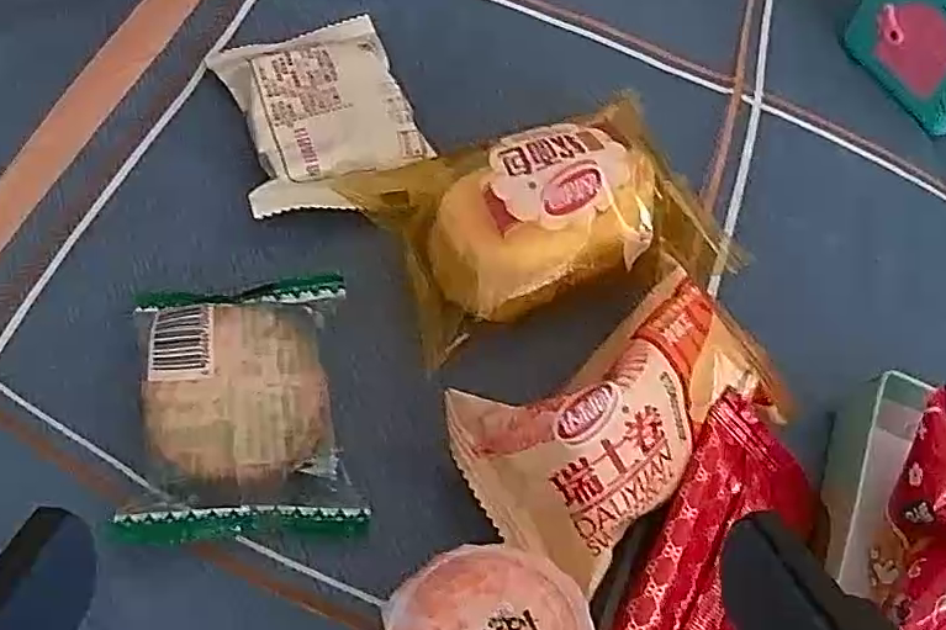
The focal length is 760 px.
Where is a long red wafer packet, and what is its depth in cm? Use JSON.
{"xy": [664, 626], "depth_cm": 16.6}
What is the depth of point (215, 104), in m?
0.26
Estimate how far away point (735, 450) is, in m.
0.19
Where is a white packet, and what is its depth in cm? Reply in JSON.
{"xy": [326, 109], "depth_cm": 24.1}
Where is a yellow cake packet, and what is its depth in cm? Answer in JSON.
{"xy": [540, 226], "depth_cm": 20.3}
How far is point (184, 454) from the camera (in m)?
0.18
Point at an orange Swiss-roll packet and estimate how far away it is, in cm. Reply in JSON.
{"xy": [602, 441], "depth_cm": 17.2}
